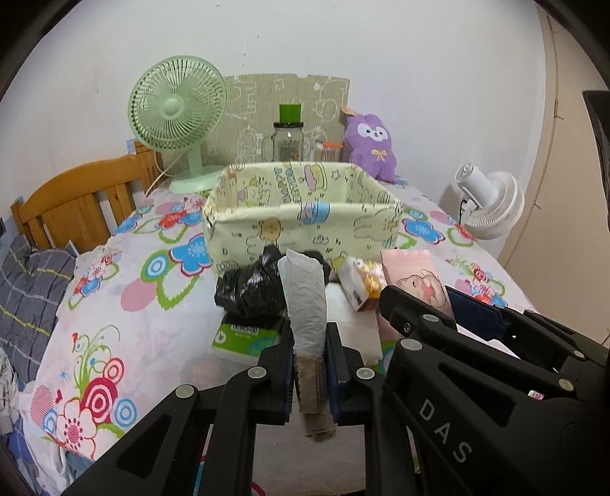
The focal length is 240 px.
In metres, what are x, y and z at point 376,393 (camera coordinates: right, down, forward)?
(0.022, 0.041, 0.065)

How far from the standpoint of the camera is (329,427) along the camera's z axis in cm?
8.8

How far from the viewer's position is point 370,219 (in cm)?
21.5

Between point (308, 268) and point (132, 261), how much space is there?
31.0 cm

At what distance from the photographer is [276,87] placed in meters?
0.500

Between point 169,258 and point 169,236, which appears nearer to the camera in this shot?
point 169,258

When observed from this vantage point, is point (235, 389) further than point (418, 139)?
No

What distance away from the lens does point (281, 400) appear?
6.8 centimetres

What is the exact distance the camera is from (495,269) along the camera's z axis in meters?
0.303

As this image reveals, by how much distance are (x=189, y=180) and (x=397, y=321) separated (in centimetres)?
55.5

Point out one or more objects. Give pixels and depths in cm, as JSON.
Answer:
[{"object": "purple plush rabbit", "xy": [371, 143], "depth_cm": 53.3}, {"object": "green tissue pack", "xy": [244, 338], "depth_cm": 17.7}, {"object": "green lid", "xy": [290, 114], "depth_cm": 45.3}, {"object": "crumpled black plastic bag", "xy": [252, 286], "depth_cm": 18.1}, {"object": "pale yellow fabric basket", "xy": [301, 214], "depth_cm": 19.9}, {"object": "green desk fan", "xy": [177, 115], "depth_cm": 32.5}]

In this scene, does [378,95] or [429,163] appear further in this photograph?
[429,163]

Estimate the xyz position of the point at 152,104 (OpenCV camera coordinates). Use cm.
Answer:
(-29.9, -31.2, 29.5)

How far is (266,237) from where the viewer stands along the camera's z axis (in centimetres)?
20.8

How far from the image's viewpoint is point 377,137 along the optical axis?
0.536 meters

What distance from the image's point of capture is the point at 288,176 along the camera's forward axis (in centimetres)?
31.7

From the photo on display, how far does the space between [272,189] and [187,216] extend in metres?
0.181

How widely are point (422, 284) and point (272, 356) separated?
9.5 cm
